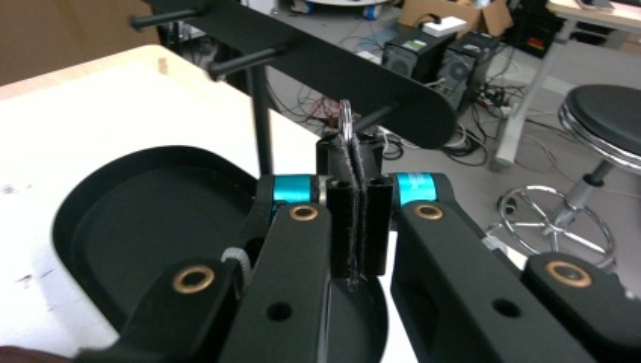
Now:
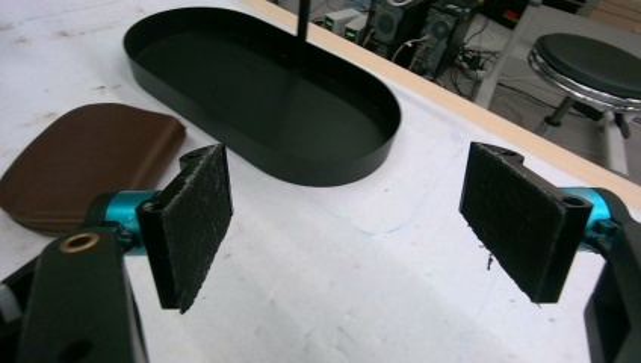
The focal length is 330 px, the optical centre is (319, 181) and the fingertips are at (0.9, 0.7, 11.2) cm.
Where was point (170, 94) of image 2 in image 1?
[98, 295]
